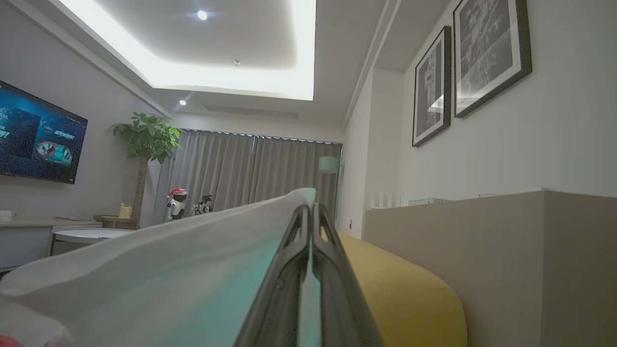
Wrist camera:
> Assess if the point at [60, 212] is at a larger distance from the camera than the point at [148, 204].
no
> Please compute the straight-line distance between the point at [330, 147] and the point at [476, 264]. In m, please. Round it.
3.7 m
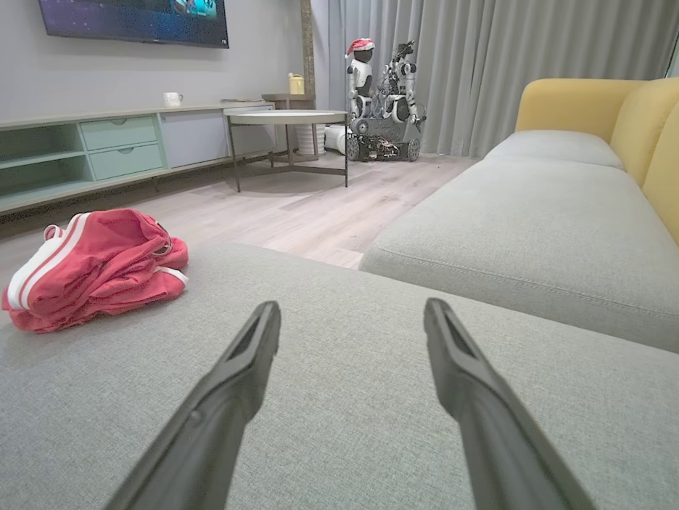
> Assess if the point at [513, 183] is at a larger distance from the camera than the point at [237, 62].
no
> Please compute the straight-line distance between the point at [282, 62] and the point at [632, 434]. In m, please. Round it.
3.8 m
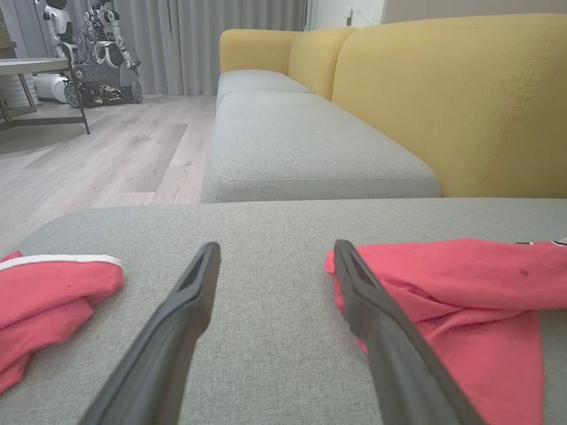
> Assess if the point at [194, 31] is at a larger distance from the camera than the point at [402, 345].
yes
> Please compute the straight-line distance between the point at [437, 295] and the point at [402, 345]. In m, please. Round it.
0.2 m
